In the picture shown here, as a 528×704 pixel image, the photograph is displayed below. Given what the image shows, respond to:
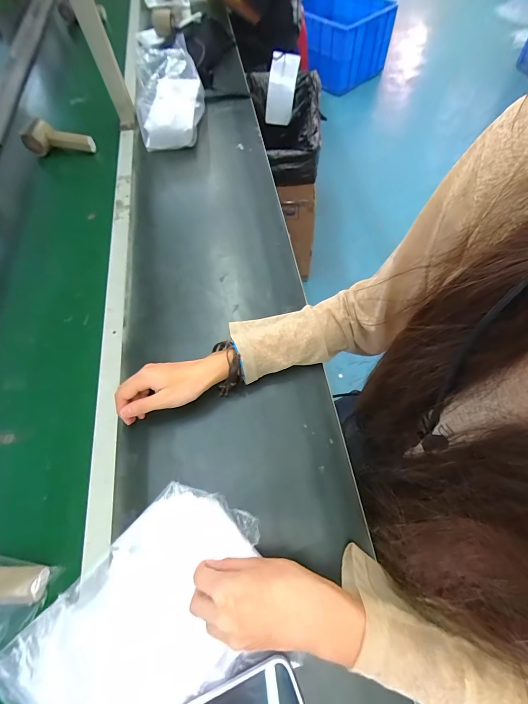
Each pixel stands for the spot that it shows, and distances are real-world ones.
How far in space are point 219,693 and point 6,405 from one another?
1.476 feet

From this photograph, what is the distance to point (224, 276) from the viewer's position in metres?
0.56

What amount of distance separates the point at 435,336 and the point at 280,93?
1.34m

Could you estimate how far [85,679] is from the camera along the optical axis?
0.30 meters

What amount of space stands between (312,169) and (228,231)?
21.61 inches

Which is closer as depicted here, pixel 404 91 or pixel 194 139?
pixel 194 139

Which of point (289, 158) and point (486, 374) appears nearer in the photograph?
point (486, 374)

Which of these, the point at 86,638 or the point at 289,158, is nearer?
the point at 86,638

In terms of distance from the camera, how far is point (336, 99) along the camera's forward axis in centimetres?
196.1

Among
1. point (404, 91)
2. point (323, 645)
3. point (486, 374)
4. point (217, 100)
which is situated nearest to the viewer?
point (486, 374)

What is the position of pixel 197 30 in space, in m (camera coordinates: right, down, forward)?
(-0.177, -0.851, 0.828)

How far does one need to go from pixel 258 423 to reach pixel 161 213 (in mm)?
468

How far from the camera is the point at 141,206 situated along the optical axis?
0.64 meters

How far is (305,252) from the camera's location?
4.220ft

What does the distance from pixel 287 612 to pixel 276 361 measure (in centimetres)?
27.0

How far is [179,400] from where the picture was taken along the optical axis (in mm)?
403

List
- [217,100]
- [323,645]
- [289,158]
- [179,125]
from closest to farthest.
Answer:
[323,645], [179,125], [217,100], [289,158]

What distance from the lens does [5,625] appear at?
0.34 meters

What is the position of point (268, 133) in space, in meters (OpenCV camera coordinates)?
(0.019, -0.847, 1.211)

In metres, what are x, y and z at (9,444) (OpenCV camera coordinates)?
(-0.356, 0.129, 0.439)

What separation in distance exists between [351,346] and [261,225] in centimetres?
32.5

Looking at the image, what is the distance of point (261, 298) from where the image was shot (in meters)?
0.54

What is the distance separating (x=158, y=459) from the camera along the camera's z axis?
412 millimetres
